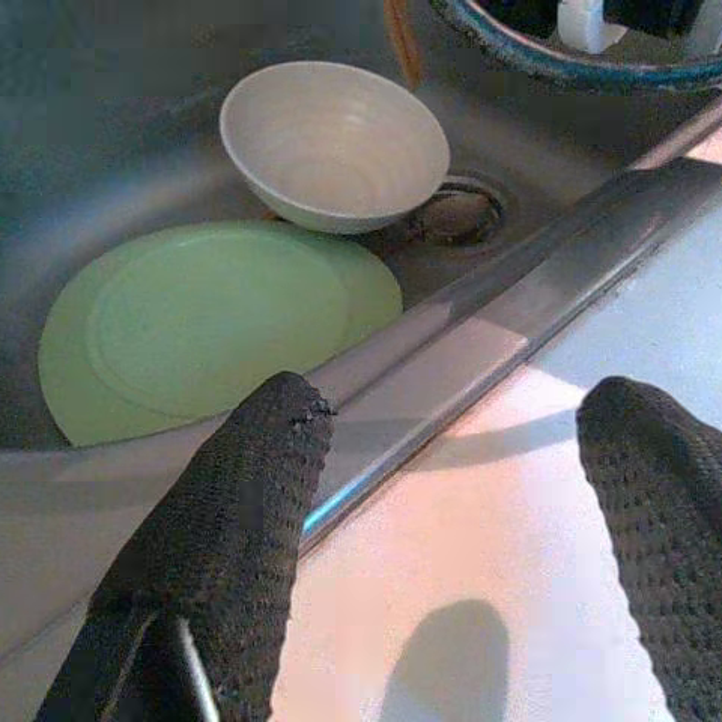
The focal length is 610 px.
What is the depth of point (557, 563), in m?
0.129
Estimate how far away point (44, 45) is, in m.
0.361
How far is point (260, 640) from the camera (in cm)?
6.9
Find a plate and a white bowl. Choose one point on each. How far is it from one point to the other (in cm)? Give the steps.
Plate: at (203, 324), depth ≈ 36.8 cm
White bowl: at (331, 143), depth ≈ 43.3 cm
Offset across the image ≈ 15.1 cm
Depth offset = 43.3 - 36.8 = 6.5 cm
Distance = √(offset across the image² + depth offset²) = √(15.1² + 6.5²) = 16.4 cm
